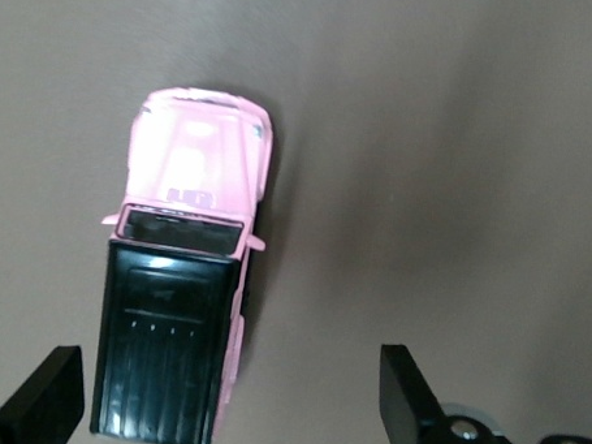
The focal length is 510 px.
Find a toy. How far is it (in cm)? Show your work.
Position in the image: (184, 241)
Opposite edges: (152, 441), (206, 91)
Size in the image = sqrt((206 - 152)^2 + (441 - 91)^2) = 354 px
Physical size ≈ 12.3 cm
Depth = focal length * physical size / size in the image = 510 * 12.3 / 354 = 17.7 cm
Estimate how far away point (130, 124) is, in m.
0.204
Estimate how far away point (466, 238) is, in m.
0.204
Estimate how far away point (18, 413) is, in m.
0.115
